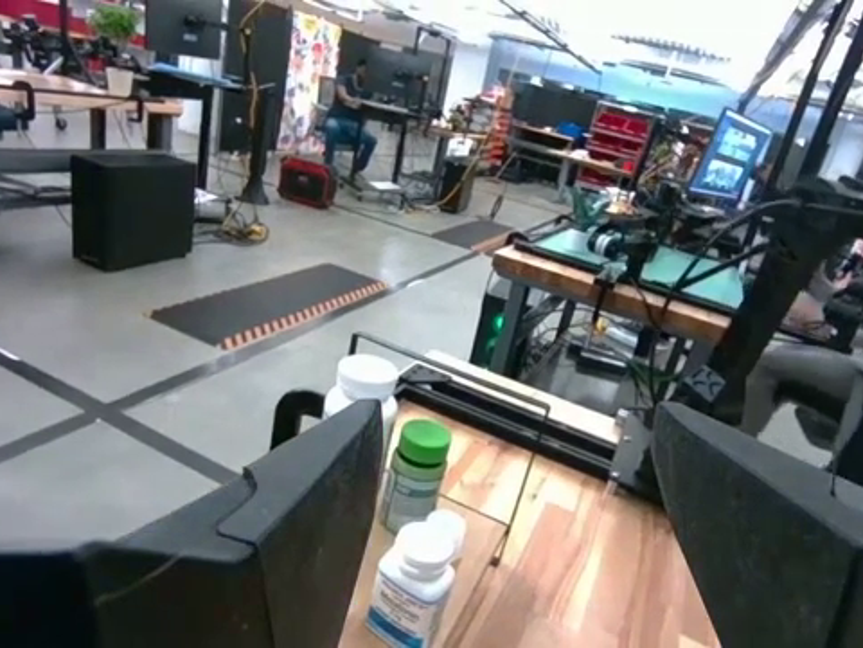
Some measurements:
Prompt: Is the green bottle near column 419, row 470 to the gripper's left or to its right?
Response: Left

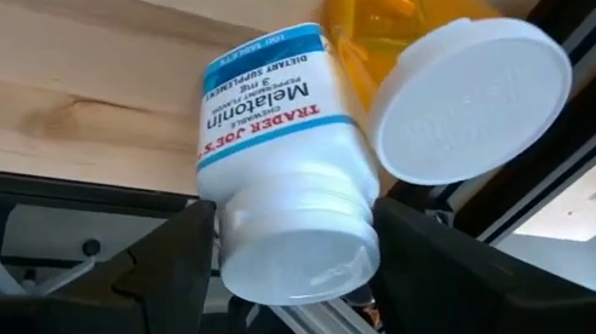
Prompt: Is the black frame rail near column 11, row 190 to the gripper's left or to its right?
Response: Left

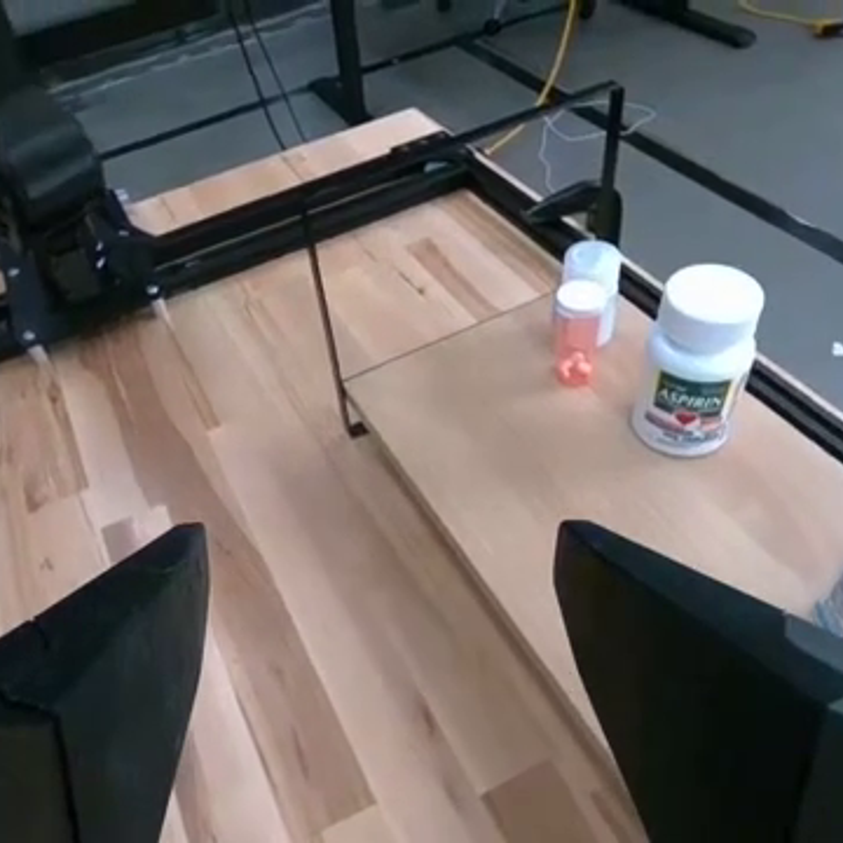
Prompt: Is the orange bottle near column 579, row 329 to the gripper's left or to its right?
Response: Right

